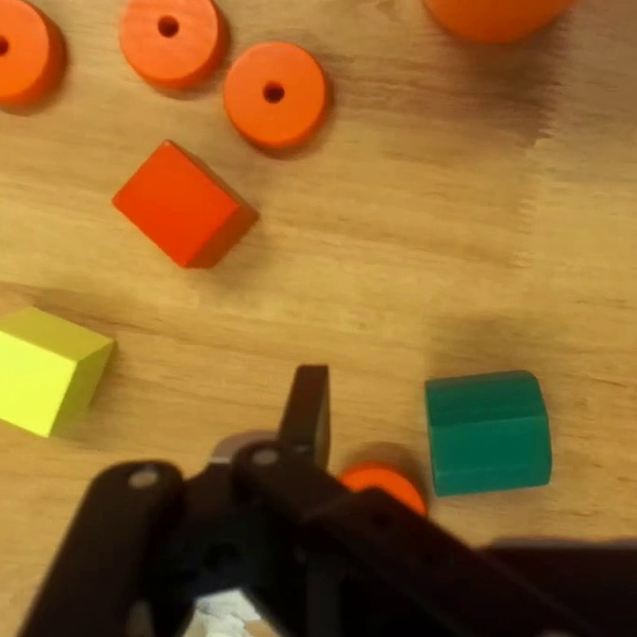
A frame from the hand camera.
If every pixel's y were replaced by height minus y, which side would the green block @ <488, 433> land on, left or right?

right

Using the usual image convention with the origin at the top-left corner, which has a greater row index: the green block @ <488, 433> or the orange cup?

the green block

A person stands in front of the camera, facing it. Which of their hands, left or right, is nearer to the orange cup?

left

